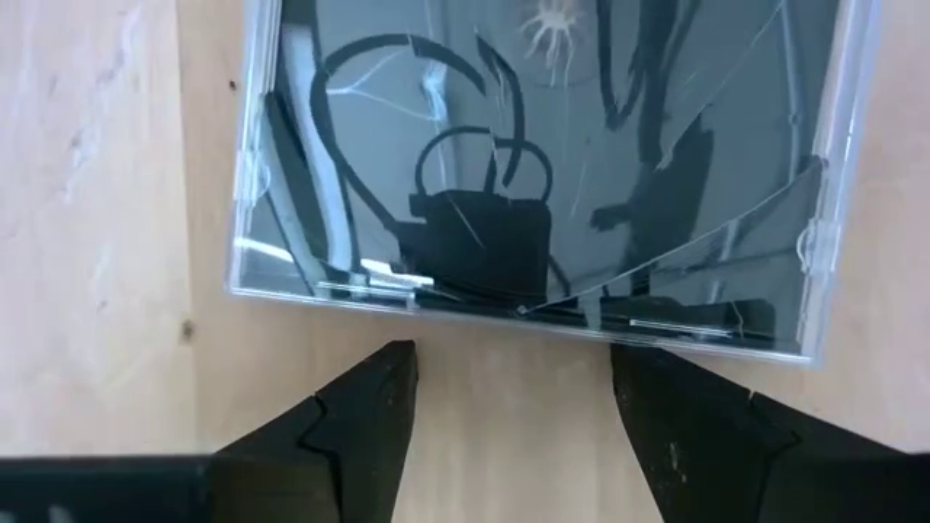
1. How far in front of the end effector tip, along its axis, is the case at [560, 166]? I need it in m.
0.010 m in the pointing direction.
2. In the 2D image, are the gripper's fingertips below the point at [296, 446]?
No.
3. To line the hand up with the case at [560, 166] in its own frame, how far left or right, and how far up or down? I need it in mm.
The gripper should go 10 mm right and 40 mm up.
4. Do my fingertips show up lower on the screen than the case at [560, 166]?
Yes.
